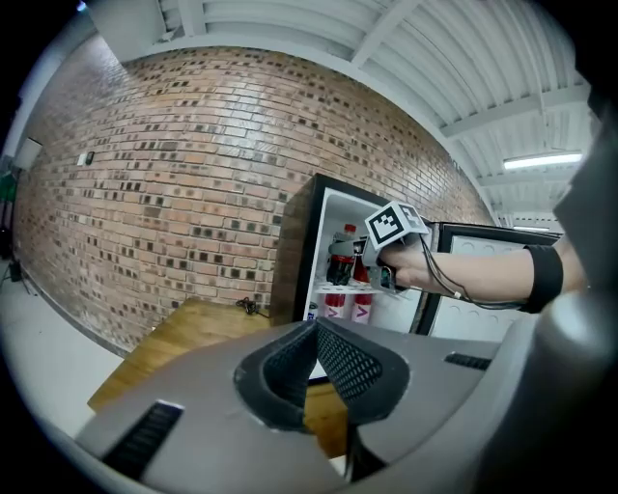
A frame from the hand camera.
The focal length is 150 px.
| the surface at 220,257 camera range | 66 centimeters |
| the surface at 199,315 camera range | 46 centimeters |
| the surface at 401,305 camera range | 43 centimeters |
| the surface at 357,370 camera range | 6 centimeters |
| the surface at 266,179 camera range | 69 centimeters |
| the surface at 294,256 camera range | 29 centimeters |
